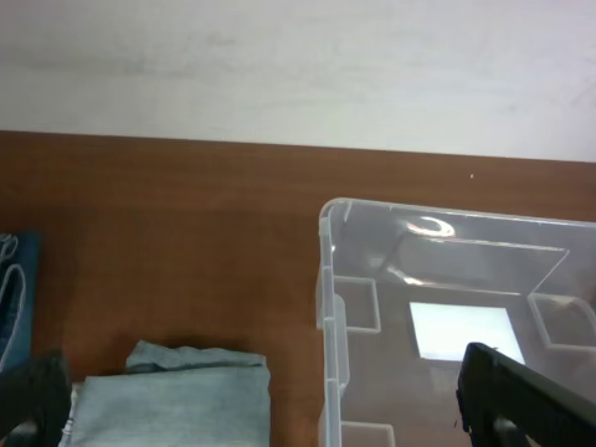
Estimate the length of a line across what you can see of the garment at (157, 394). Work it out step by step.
True size ≈ 17.2 cm
Opposite edges: (80, 394), (267, 394)
Apparent size = 267 - 80 = 187 px
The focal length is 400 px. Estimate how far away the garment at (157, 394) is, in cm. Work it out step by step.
Distance = focal length * true size / apparent size = 400 * 17.2 / 187 = 36.8 cm
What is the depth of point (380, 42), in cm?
54.1
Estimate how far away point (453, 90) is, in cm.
59.5
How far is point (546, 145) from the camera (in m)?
0.681
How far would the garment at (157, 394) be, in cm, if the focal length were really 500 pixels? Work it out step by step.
Distance = focal length * true size / apparent size = 500 * 17.2 / 187 = 46.0 cm
